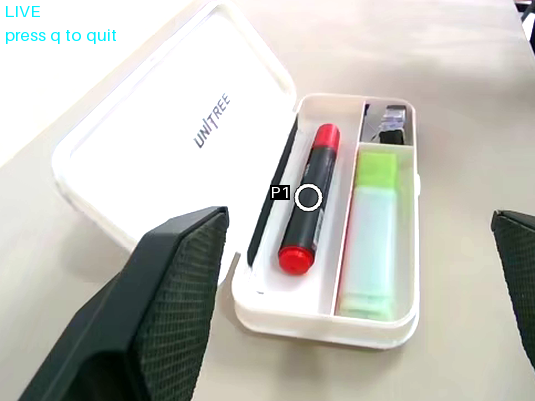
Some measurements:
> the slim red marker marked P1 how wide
The physical width of the slim red marker marked P1 comes out to 1.7 cm.
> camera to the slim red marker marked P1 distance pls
The z-distance from the camera to the slim red marker marked P1 is 24.6 cm.
